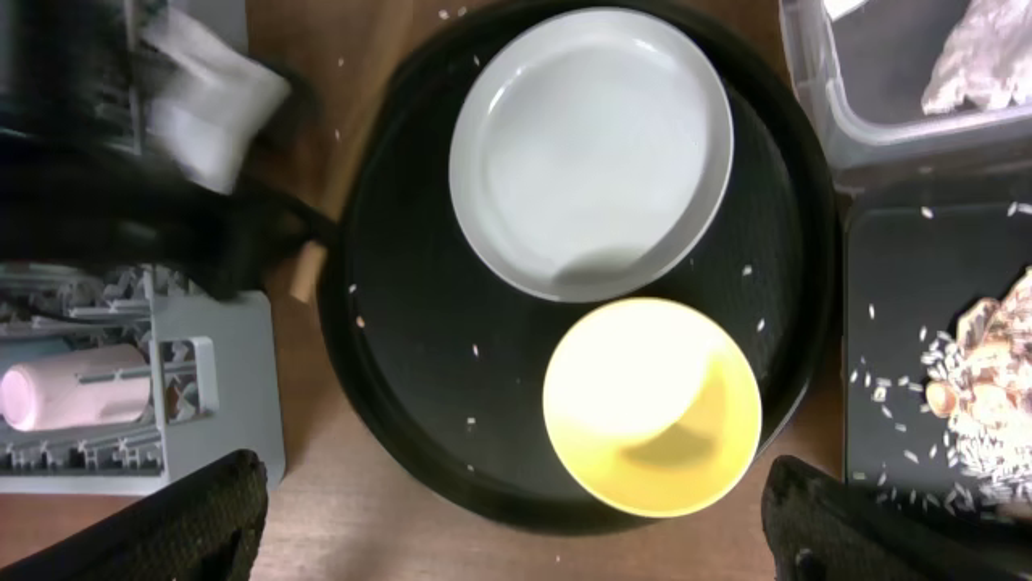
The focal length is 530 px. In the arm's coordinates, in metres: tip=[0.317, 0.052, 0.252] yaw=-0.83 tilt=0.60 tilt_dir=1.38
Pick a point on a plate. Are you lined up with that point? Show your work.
Plate: pixel (589, 163)
Where the gripper would land if lowered vertically: (662, 362)
Error right in the picture ≈ -0.048 m
Error up in the picture ≈ 0.129 m
Picture right, in the arm's axes = (cos(yaw), sin(yaw)) = (cos(-0.83), sin(-0.83)) = (0.675, -0.738)
Picture up, in the arm's axes = (-sin(yaw), cos(yaw)) = (0.738, 0.675)
Move = error right * picture right + error up * picture up = -0.048 * (0.675, -0.738) + 0.129 * (0.738, 0.675) = (0.063, 0.122) m
New position = tip + move = (0.317, 0.052) + (0.063, 0.122) = (0.380, 0.174) m
Length of the move = sqrt(0.063^2 + 0.122^2) = 0.137 m
Lined up (within 0.02 m)? 0.137 >= 0.02, so no
